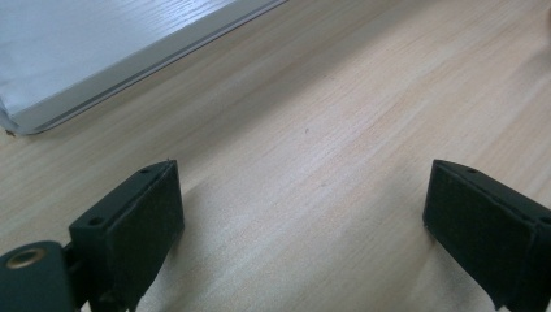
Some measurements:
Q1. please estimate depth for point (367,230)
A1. Approximately 10.0cm.

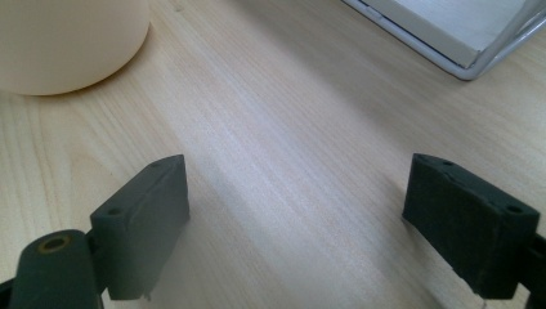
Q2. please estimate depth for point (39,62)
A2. Approximately 10.9cm.

